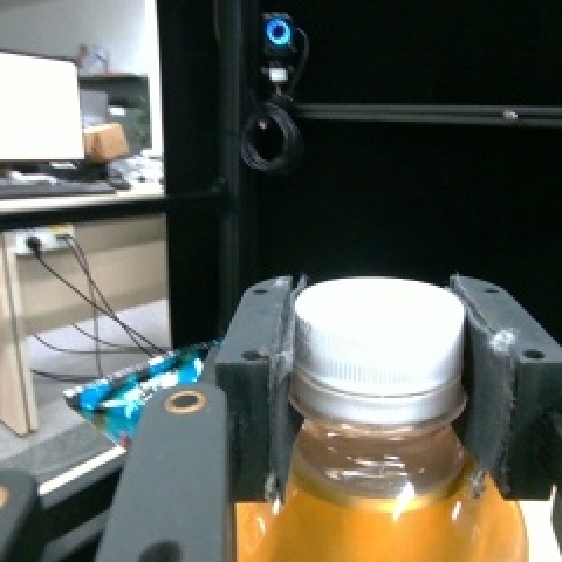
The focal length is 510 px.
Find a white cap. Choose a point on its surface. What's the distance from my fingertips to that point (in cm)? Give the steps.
Where the fingertips would meet: at (375, 315), depth ~ 11.4 cm
White cap: at (378, 326), depth ~ 7.8 cm
Forward = object depth - fingertip depth = 7.8 - 11.4 = -3.6 cm
Right of the fingertips ~ -0.3 cm
Down from the fingertips ~ -0.1 cm
Total distance = sqrt(forward**2 + right**2 + down**2) = sqrt((-3.6)**2 + (-0.3)**2 + (-0.1)**2) = 3.6 cm
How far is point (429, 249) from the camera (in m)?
1.258
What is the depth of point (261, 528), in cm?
8.5
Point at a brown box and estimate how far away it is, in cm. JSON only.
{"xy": [106, 146], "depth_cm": 193.8}
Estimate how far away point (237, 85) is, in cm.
133.1
